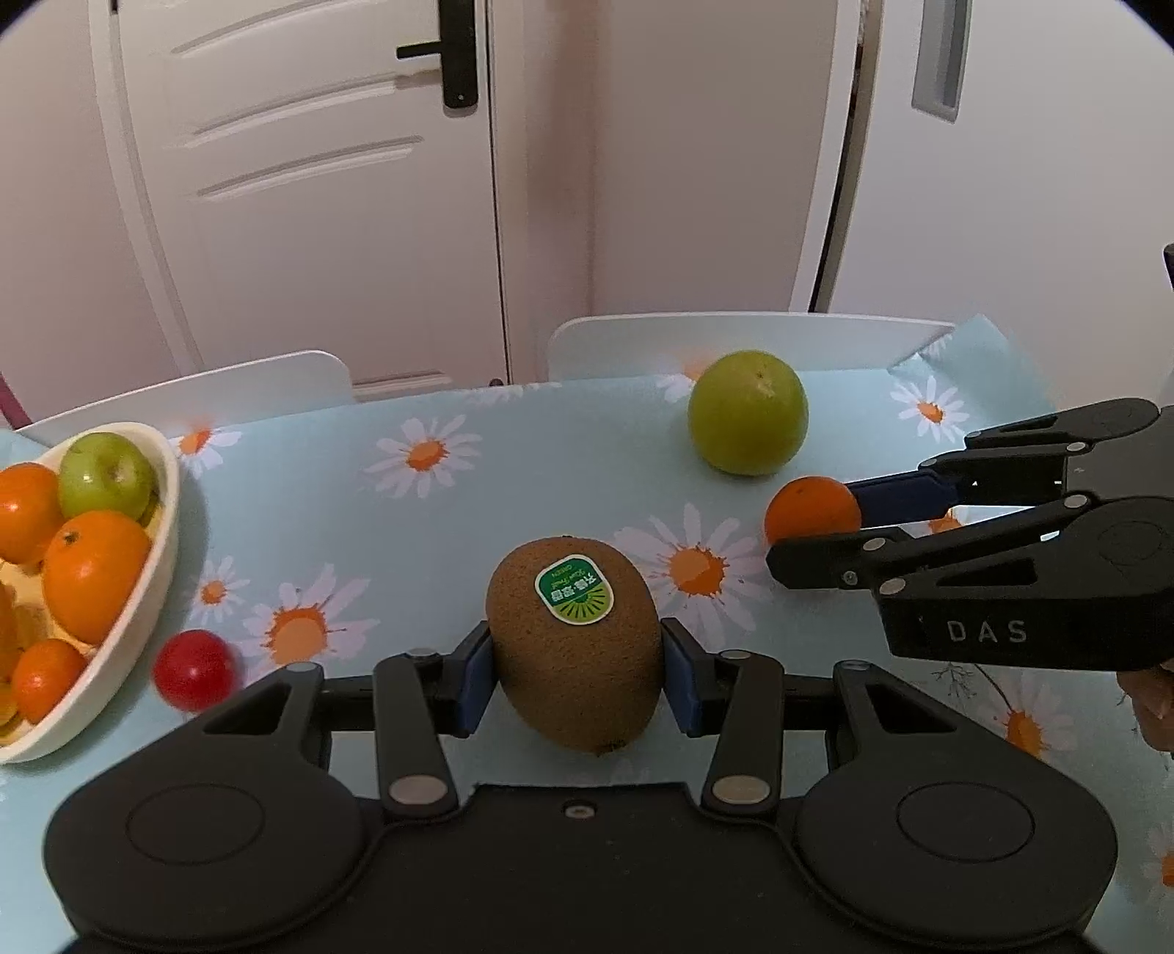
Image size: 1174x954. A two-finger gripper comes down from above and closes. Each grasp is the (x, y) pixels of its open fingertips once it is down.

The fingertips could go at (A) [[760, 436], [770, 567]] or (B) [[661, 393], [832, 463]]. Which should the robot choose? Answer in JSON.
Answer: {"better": "B", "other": "finger_hits_object"}

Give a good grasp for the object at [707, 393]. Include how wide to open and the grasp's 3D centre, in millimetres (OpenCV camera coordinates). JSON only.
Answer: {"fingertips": [[648, 418], [837, 435]], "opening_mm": 89, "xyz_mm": [74, -37, 232]}

